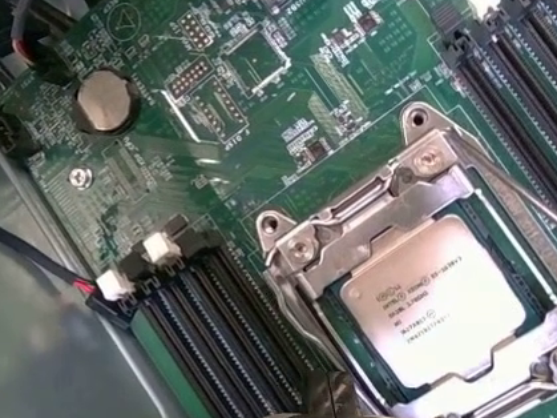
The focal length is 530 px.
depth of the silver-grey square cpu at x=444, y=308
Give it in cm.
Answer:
Approximately 14.9 cm
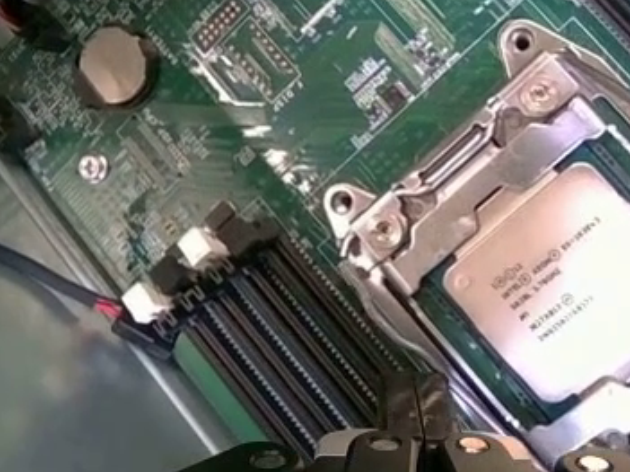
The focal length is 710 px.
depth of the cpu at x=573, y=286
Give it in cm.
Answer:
Approximately 14.9 cm
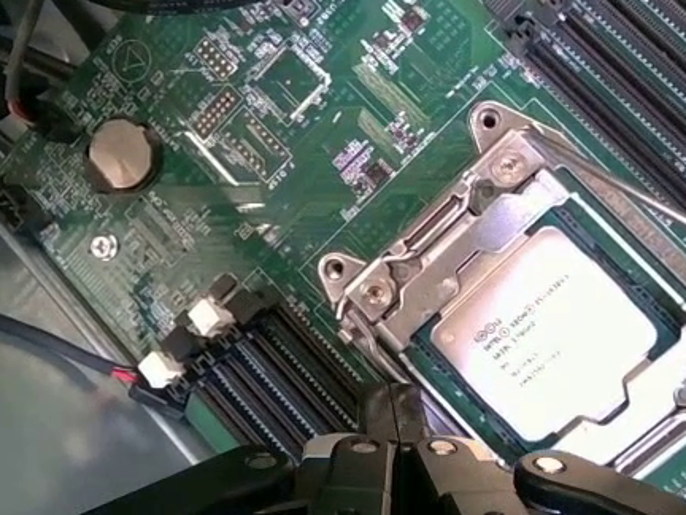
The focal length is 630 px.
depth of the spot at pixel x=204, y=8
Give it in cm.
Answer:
Approximately 14.7 cm
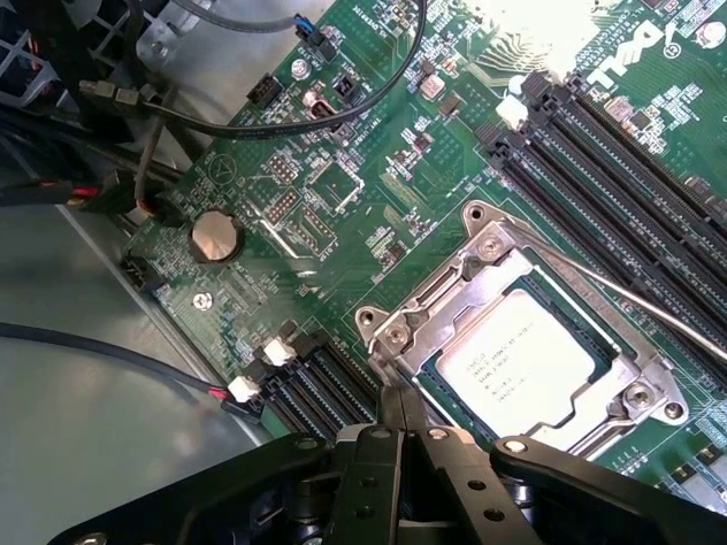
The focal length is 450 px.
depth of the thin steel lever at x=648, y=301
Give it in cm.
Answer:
Approximately 14.6 cm
